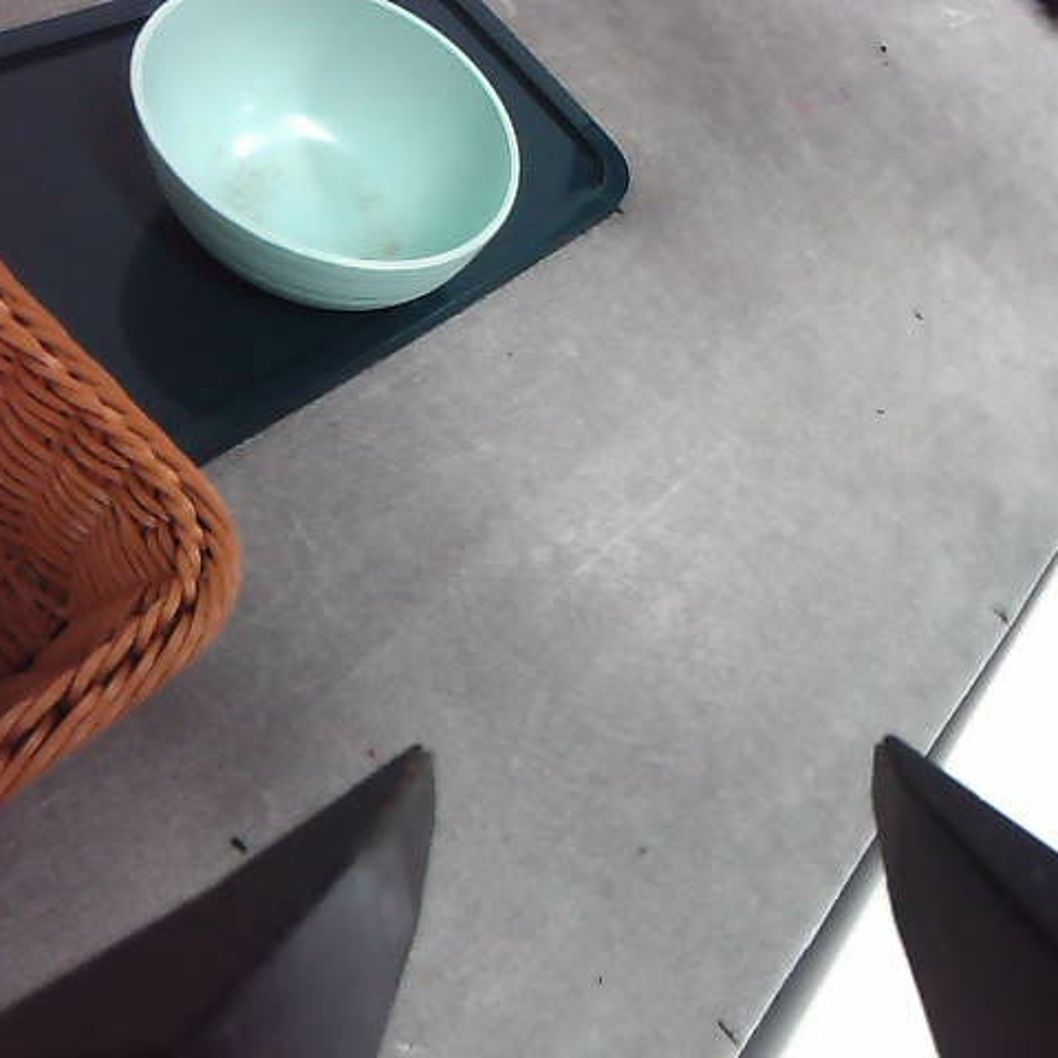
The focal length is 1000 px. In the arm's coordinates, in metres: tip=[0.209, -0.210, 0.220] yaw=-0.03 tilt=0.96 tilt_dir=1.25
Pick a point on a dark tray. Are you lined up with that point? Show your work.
Dark tray: pixel (47, 170)
Going straight down, the gripper lands at: (397, 979)
Gap right in the image ≈ -0.151 m
Gap up in the image ≈ 0.237 m
Image right, in the arm's axes = (cos(yaw), sin(yaw)) = (cos(-0.03), sin(-0.03)) = (1.000, -0.030)
Image up, in the arm's axes = (-sin(yaw), cos(yaw)) = (0.030, 1.000)
Move = gap right × image right + gap up × image up = -0.151 × (1.000, -0.030) + 0.237 × (0.030, 1.000) = (-0.144, 0.242) m
Target = tip + move = (0.209, -0.210) + (-0.144, 0.242) = (0.065, 0.032) m
Distance to move = √((-0.144)² + 0.242²) = 0.282 m
Lined up (within 0.02 m)? 0.282 ≥ 0.02, so no
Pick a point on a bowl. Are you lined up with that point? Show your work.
Bowl: pixel (336, 153)
Going straight down, the gripper lands at: (397, 979)
Gap right in the image ≈ -0.065 m
Gap up in the image ≈ 0.282 m
Image right, in the arm's axes = (cos(yaw), sin(yaw)) = (cos(-0.03), sin(-0.03)) = (1.000, -0.030)
Image up, in the arm's axes = (-sin(yaw), cos(yaw)) = (0.030, 1.000)
Move = gap right × image right + gap up × image up = -0.065 × (1.000, -0.030) + 0.282 × (0.030, 1.000) = (-0.057, 0.284) m
Target = tip + move = (0.209, -0.210) + (-0.057, 0.284) = (0.152, 0.074) m
Distance to move = √((-0.057)² + 0.284²) = 0.290 m
Lined up (within 0.02 m)? 0.290 ≥ 0.02, so no
